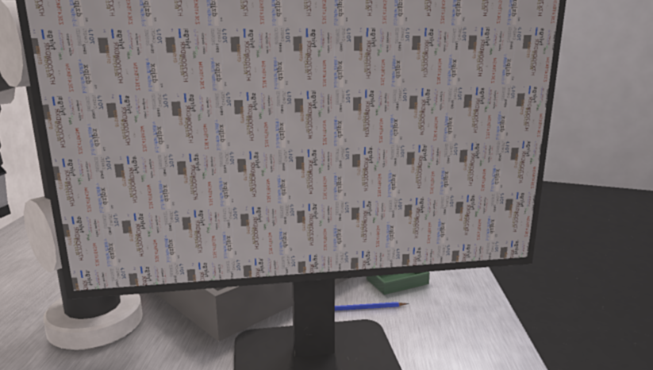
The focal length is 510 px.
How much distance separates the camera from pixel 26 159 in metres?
1.256

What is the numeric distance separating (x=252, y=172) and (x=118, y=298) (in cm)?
34.9

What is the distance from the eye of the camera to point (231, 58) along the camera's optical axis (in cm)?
55.7

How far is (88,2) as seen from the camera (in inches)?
20.46

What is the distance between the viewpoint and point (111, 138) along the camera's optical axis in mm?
563

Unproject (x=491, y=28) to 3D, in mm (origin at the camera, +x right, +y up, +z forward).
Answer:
(192, 182, 593)

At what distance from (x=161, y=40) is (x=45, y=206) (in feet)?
0.994

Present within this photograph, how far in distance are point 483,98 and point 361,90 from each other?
152 mm

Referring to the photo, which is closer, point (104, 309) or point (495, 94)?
point (495, 94)

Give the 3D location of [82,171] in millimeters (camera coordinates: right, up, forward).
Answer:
(-273, 16, 568)

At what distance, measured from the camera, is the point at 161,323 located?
0.792 m

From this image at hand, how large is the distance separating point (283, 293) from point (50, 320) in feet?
1.125

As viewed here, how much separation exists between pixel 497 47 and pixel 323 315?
1.325 ft

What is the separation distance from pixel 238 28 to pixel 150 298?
52.2 cm

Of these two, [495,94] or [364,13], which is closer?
[364,13]

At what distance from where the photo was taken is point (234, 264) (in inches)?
24.81

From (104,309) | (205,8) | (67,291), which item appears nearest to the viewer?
(205,8)

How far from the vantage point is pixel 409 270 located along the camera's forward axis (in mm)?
672

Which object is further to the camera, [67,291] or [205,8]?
[67,291]

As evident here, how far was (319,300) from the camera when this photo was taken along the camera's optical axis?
2.215ft

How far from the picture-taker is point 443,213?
0.654 metres

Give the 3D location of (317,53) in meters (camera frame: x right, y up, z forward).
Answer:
(-0.010, 0.147, 0.570)

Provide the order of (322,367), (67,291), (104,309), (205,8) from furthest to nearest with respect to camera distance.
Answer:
(104,309) → (322,367) → (67,291) → (205,8)
